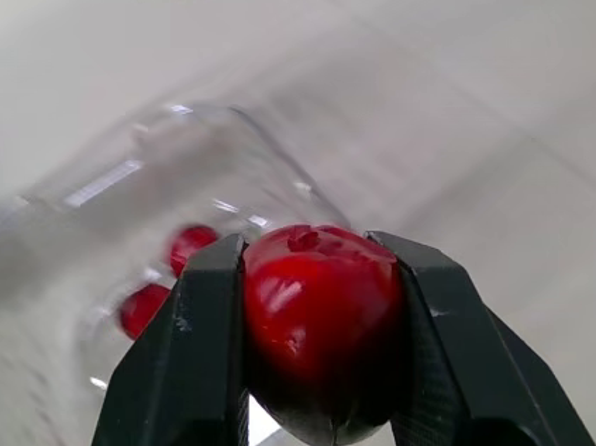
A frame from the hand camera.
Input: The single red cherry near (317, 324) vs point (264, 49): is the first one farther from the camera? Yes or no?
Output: No
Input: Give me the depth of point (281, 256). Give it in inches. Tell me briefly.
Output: From the viewpoint of this photo, point (281, 256) is 3.1 inches away.
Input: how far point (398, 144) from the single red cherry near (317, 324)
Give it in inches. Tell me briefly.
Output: The estimated distance from the single red cherry near (317, 324) to point (398, 144) is 9.9 inches.
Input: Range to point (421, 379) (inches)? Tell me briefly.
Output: In camera coordinates, point (421, 379) has a depth of 2.7 inches.
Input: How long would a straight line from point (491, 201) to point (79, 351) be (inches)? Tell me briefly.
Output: From point (491, 201) to point (79, 351) it is 8.7 inches.
